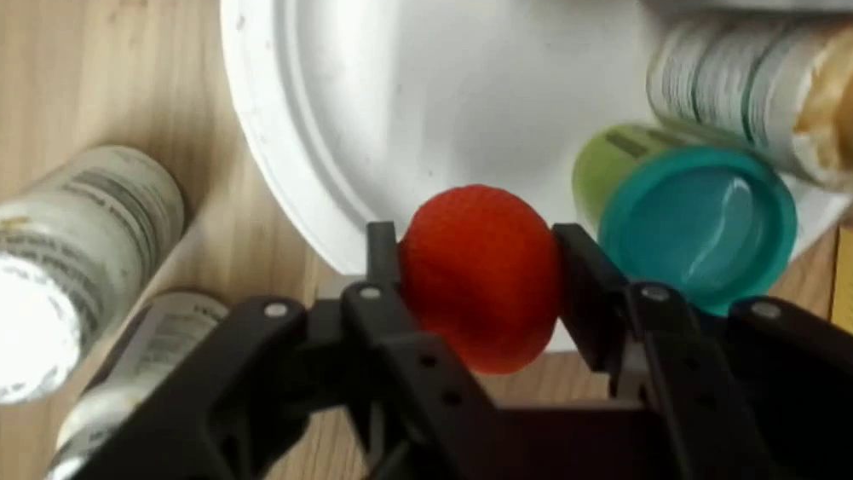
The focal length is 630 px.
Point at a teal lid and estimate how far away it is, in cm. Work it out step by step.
Pixel: (696, 224)
Opposite edges: (620, 185), (788, 260)
Apparent size = sqrt((788 - 620)^2 + (260 - 185)^2) = 184 px
Actual size ≈ 5.0 cm
Depth = focal length * actual size / apparent size = 630 * 5.0 / 184 = 17.1 cm
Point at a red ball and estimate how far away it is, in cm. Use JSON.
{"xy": [481, 283], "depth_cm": 14.1}
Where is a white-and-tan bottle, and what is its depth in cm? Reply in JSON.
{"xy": [760, 93], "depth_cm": 14.9}
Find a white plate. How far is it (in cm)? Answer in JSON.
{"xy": [377, 53], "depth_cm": 20.7}
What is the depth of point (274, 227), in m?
0.227
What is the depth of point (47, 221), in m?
0.156
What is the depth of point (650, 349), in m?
0.100
